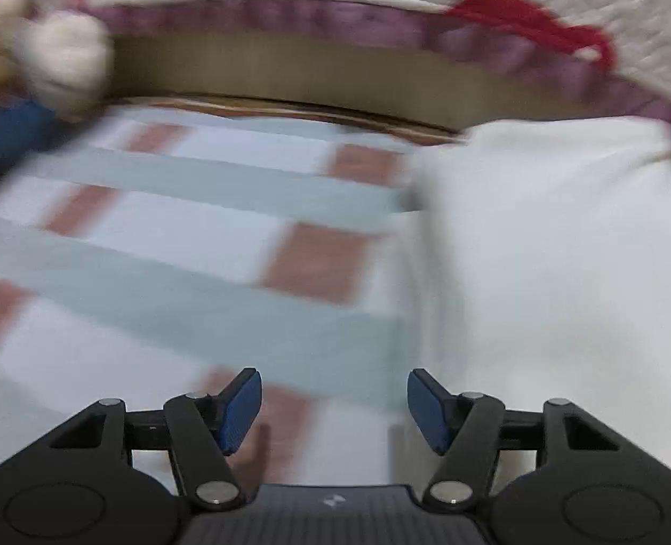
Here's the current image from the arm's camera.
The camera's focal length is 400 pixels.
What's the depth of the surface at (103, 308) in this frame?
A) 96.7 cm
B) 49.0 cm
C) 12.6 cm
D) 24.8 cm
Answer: D
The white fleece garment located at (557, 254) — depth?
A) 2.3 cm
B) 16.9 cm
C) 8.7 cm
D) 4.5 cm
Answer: B
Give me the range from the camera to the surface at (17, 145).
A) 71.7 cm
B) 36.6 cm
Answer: B
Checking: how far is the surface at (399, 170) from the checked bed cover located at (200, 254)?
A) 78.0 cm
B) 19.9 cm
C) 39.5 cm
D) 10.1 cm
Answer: B
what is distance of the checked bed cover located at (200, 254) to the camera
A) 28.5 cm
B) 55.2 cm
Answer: A
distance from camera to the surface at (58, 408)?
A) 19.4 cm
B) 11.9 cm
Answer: A
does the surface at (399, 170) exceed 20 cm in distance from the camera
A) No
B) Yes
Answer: B
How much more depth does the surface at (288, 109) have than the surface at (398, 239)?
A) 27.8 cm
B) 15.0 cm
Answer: B
